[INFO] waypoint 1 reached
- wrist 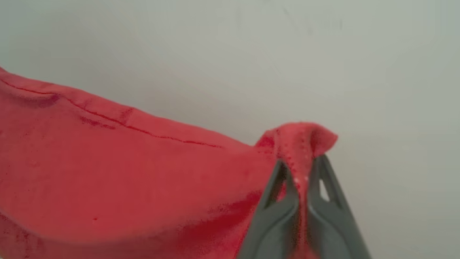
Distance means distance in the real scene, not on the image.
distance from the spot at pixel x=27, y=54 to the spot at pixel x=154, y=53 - 18.9 cm
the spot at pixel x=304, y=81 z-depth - 25.2 cm
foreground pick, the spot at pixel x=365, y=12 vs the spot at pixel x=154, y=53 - The spot at pixel x=365, y=12
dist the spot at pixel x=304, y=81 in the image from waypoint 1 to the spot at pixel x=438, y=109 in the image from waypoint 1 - 10.3 cm
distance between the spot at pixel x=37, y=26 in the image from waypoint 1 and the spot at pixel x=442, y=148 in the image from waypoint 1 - 41.9 cm
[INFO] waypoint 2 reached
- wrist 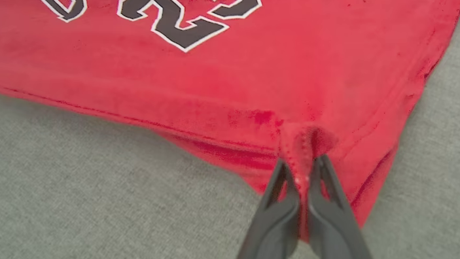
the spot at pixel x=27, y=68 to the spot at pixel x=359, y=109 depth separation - 5.5 cm
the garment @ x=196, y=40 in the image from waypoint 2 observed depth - 23.7 cm
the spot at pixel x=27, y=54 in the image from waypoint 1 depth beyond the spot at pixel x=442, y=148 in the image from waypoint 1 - 20.6 cm
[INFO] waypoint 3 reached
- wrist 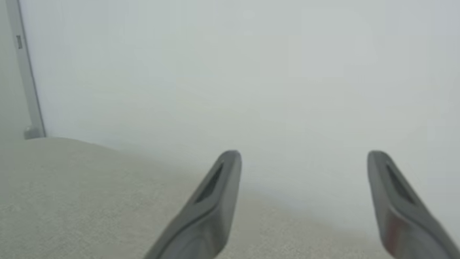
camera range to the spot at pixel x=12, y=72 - 107.7 cm
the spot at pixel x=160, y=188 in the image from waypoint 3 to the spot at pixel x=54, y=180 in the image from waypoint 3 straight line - 16.1 cm
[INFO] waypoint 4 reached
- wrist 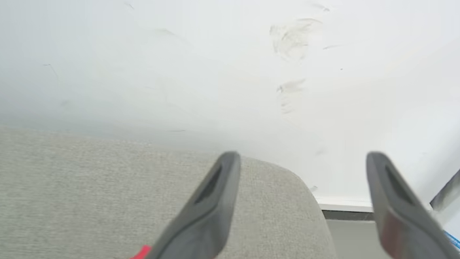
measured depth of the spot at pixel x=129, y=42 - 49.8 cm
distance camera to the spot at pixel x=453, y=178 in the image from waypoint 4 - 66.5 cm
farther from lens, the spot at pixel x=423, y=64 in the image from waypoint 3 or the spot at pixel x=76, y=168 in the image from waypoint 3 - The spot at pixel x=76, y=168 in the image from waypoint 3
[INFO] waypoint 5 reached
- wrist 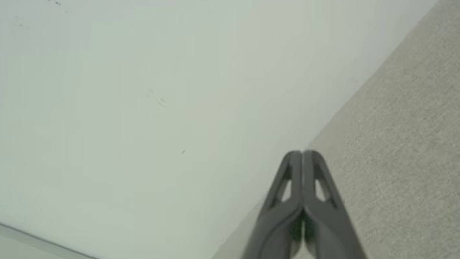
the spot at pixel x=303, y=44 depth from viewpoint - 60.2 cm
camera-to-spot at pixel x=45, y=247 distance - 116.7 cm
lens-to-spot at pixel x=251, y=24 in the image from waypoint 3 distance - 62.4 cm
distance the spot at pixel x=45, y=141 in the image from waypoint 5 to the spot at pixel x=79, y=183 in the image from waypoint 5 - 13.6 cm
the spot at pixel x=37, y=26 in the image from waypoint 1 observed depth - 38.9 cm
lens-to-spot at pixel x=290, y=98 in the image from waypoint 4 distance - 54.8 cm
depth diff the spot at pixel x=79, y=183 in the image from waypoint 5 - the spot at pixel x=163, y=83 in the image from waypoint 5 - 22.2 cm
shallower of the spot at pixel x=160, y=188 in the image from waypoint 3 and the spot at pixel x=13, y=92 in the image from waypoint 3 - The spot at pixel x=160, y=188 in the image from waypoint 3
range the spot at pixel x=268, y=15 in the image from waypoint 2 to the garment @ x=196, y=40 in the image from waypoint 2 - 6.0 cm
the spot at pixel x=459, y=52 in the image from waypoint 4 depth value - 47.5 cm
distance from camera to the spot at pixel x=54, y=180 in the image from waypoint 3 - 55.2 cm
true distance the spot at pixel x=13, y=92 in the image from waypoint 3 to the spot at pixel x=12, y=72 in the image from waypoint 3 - 5.9 cm
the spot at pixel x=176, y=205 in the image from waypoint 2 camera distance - 17.7 cm
